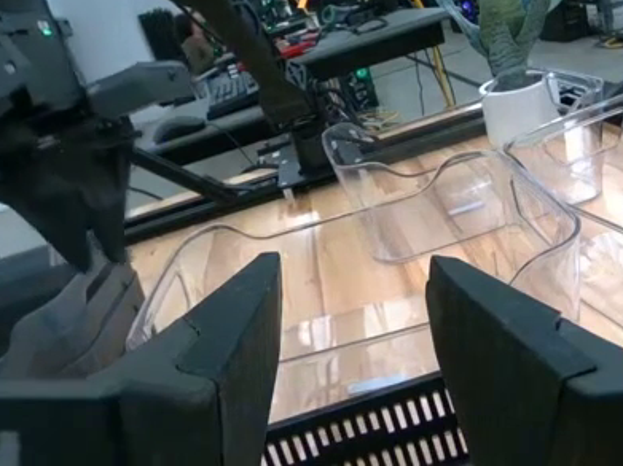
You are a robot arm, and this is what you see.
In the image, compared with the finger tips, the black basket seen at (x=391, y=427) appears lower.
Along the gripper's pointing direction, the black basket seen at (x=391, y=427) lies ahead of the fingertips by 106 millimeters.
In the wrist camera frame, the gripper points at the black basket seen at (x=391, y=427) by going down.
